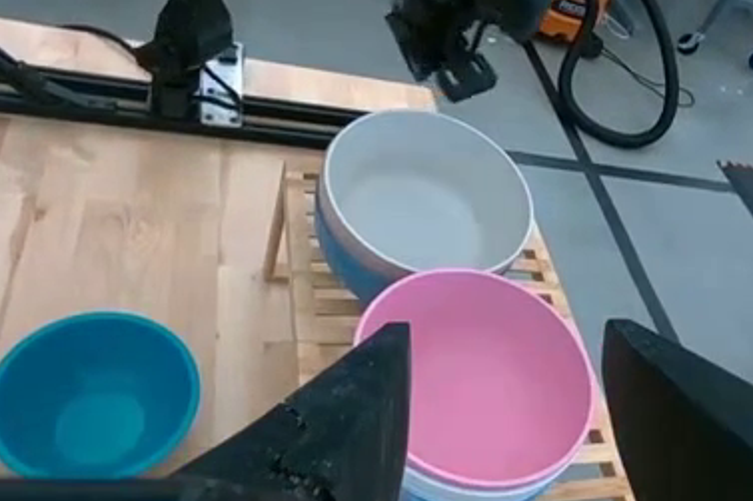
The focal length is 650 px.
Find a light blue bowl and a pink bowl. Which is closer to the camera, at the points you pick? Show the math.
Light blue bowl: pixel (90, 400), depth ≈ 56.5 cm
Pink bowl: pixel (504, 382), depth ≈ 43.6 cm
Comparison: 43.6 < 56.5
Answer: pink bowl
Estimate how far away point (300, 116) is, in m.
0.900
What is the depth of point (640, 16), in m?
3.595
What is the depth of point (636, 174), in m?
2.689
